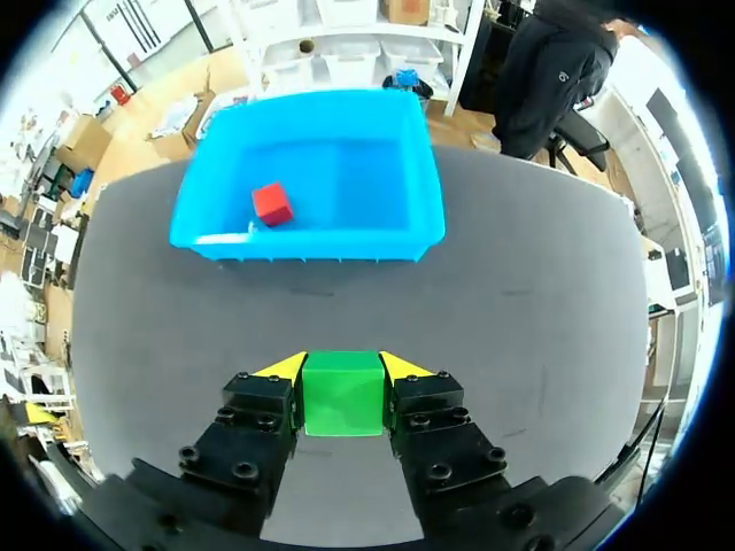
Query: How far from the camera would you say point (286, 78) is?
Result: About 97 cm from the camera.
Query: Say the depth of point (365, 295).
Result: Its depth is about 22 cm.
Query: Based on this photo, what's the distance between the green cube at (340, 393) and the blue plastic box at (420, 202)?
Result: I'd say 15 cm.
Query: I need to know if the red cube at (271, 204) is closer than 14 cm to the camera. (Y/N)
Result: N
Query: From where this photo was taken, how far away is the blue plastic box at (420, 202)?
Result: The blue plastic box at (420, 202) sits about 18 cm away.
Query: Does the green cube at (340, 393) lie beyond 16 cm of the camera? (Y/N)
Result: N
